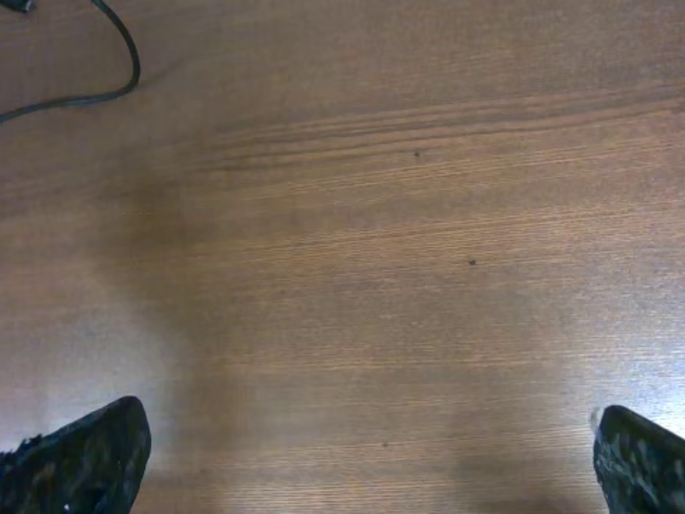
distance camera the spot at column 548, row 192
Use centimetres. 34.9 cm, roughly.
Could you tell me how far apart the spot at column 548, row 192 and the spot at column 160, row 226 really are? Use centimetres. They're about 33.4 cm apart.
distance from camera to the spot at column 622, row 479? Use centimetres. Its depth is about 8.2 cm.
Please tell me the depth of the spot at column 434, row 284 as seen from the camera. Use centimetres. Its depth is about 36.4 cm.
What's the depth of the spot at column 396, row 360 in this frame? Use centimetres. It's 36.6 cm away.
